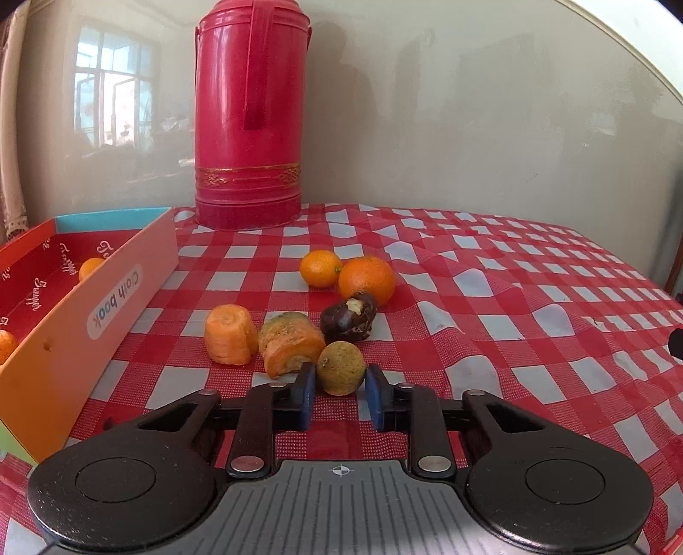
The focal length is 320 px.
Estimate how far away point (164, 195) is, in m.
0.484
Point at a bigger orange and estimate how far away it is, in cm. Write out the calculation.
Location: (366, 279)
Edge pixels: (339, 273), (396, 285)
Span in pixels = √((396 − 339)² + (285 − 273)²) = 58 px
True span ≈ 4.2 cm
Depth = focal length × true span ÷ span in pixels = 320 × 4.2 ÷ 58 = 23.2 cm
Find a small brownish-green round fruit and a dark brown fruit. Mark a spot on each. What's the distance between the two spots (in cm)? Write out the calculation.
Small brownish-green round fruit: at (342, 368), depth ≈ 15.0 cm
Dark brown fruit: at (348, 316), depth ≈ 18.5 cm
Difference across the image ≈ 2.3 cm
Depth difference = 18.5 − 15.0 = 3.5 cm
Straight-line distance = √(difference across the image² + depth difference²) = √(2.3² + 3.5²) = 4.2 cm
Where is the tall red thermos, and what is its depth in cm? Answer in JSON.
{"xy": [249, 115], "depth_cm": 30.0}
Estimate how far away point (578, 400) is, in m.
0.156
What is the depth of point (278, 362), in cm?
16.2
